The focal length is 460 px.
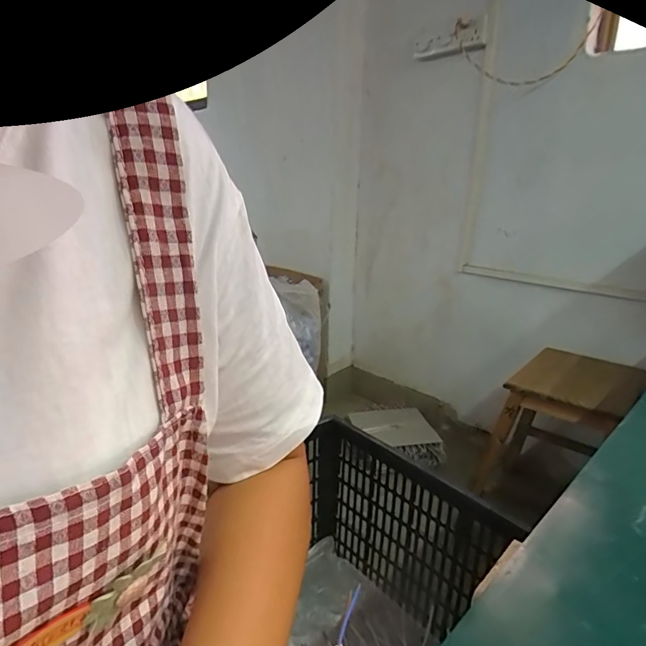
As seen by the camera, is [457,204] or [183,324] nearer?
[183,324]

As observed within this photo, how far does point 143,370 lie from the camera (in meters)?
0.208

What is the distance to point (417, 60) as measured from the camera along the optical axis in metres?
1.548

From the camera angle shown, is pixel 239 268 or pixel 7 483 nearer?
pixel 7 483

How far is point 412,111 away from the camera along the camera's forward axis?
1.608m

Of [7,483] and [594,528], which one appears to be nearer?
[7,483]

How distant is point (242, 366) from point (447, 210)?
4.894ft

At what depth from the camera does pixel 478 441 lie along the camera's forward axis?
5.544ft

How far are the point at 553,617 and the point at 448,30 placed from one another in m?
1.623

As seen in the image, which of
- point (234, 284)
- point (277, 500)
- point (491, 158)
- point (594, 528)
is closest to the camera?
point (234, 284)

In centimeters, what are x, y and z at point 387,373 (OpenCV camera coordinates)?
(28.1, 21.7, 196.8)

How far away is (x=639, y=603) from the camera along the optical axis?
11.82 inches

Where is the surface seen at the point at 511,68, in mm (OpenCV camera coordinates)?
(546, -736, 1320)

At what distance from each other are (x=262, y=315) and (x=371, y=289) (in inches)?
67.44

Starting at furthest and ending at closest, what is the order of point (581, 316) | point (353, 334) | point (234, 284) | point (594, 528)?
point (353, 334) → point (581, 316) → point (594, 528) → point (234, 284)

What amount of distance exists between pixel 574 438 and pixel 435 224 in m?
0.855

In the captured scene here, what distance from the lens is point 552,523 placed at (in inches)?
14.36

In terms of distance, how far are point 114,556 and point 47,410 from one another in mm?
65

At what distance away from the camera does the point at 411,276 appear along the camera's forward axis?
1846 millimetres

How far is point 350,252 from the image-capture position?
2.010 meters

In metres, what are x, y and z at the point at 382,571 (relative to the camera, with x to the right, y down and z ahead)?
(0.138, 0.578, 1.054)

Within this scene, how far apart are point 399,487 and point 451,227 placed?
1006 millimetres

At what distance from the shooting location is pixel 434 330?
1.792 meters
